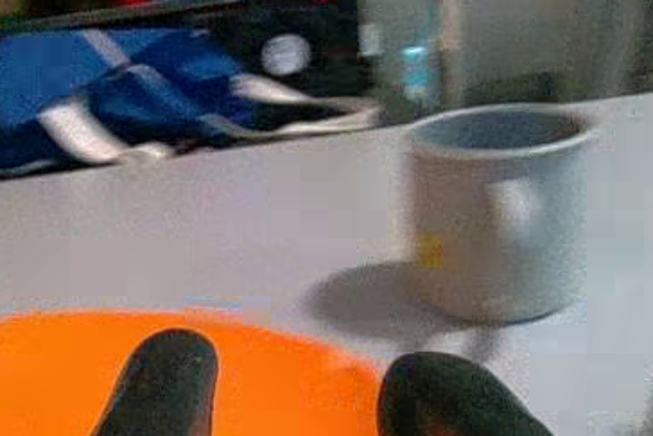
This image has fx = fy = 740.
Drag the mug @ (496,171) horizontally toward the nearest side edge of the frame. Which of its sides is at the front, left or right? right
Hit the mug @ (496,171) from its left side, as seen in the image: would it move toward the picture's middle? no
